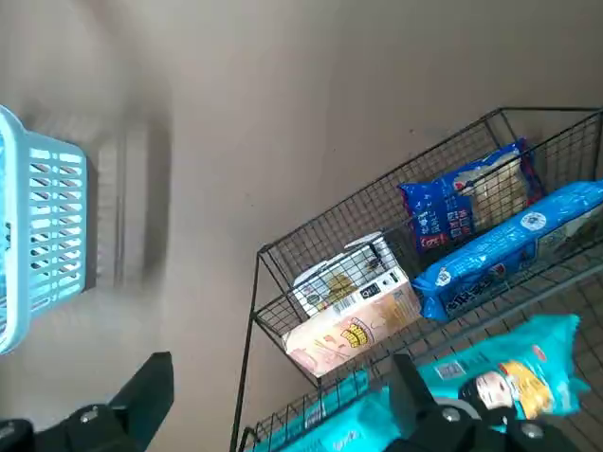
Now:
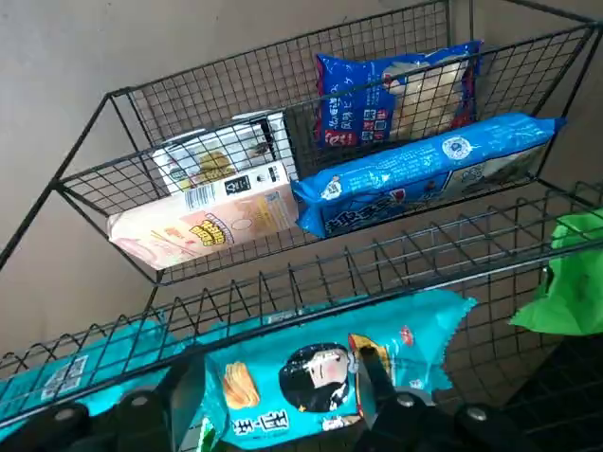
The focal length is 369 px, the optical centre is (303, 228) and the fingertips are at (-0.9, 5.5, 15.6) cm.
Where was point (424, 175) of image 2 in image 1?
[514, 248]
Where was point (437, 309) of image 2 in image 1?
[552, 327]
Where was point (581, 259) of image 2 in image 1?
out of view
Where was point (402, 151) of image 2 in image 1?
[489, 235]
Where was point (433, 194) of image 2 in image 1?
[529, 262]
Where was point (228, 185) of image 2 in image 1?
[363, 293]
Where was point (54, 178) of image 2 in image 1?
[251, 310]
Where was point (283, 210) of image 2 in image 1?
[408, 304]
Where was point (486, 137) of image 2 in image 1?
[557, 206]
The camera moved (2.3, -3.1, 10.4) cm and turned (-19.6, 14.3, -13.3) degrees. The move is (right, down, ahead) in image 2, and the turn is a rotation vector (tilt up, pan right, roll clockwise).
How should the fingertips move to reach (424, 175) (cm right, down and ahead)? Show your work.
Match in image 1: (514, 248)
Lens distortion: small, but the point shifts too little to triangulate reliably
Estimated depth ≈ 30.1 cm
Right of the camera = (x - centre x) × depth / focal length = (424 - 303) × 30.1 / 369 = 9.9 cm
Down from the camera = (y - centre y) × depth / focal length = (175 - 228) × 30.1 / 369 = -4.3 cm
From the fingertips = (right, down, depth) - fingertips = (9.9, -4.3, 30.1) - (-0.9, 5.5, 15.6) = (10.8, -9.8, 14.5) cm
Between the fingers? no
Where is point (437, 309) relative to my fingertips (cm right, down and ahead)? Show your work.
Match in image 1: (552, 327)
Lens distortion: small
Without the rotation = (552, 327) rotated by (19.6, -14.3, 13.3) degrees = (417, 231)
Shift in y = 231 - 309 = -78 px
Pixels from centre = 231 - 228 = 3 px
Depth = (focal length × move down - pixels from centre × move ahead) / shift = (369 × (-3.1) - 3 × 10.4) / (-78) = (-1143.9 - 31.2) / (-78) = -1175.1 / (-78) = 15.1 cm
Right of the camera = (x - centre x) × depth / focal length = (437 - 303) × 15.1 / 369 = 5.5 cm
Down from the camera = (y - centre y) × depth / focal length = (309 - 228) × 15.1 / 369 = 3.3 cm
From the fingertips = (right, down, depth) - fingertips = (5.5, 3.3, 15.1) - (-0.9, 5.5, 15.6) = (6.4, -2.2, -0.5) cm
Between the fingers? no
